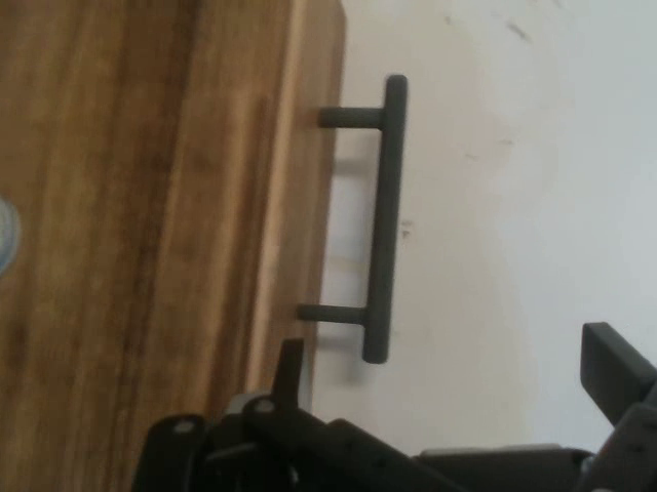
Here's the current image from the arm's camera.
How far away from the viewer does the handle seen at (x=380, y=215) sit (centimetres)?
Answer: 37.8
